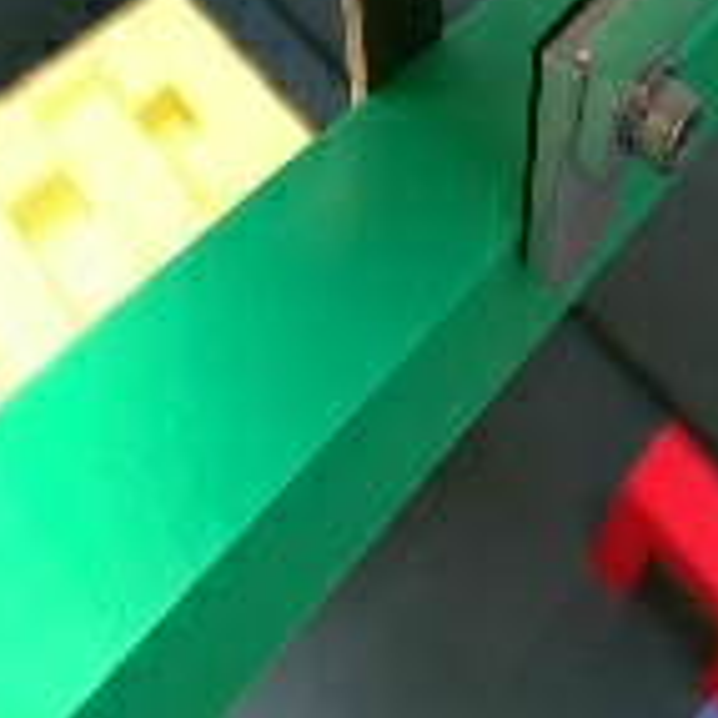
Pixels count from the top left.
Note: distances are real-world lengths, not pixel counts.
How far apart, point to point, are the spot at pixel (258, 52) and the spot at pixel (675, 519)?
33.9 centimetres
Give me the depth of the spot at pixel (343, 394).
12.7 centimetres
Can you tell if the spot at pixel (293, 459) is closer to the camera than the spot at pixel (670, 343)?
Yes
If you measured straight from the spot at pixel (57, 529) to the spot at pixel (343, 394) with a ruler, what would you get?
4.4 centimetres
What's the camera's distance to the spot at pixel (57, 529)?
11.8 centimetres
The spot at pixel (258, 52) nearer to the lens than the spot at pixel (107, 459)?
No
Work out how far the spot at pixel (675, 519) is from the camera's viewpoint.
30.3 centimetres
